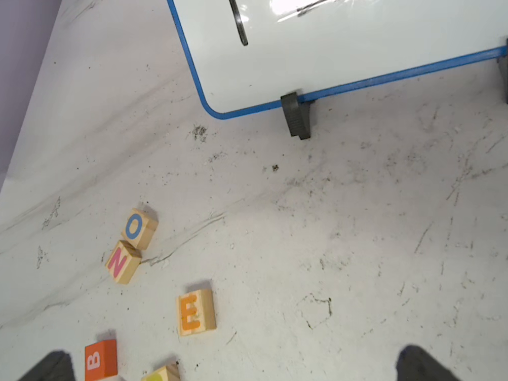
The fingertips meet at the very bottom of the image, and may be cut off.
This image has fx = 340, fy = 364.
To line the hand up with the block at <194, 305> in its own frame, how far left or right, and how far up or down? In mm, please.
Move the gripper 32 mm to the left and 129 mm down.
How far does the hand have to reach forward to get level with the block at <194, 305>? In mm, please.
Approx. 146 mm.
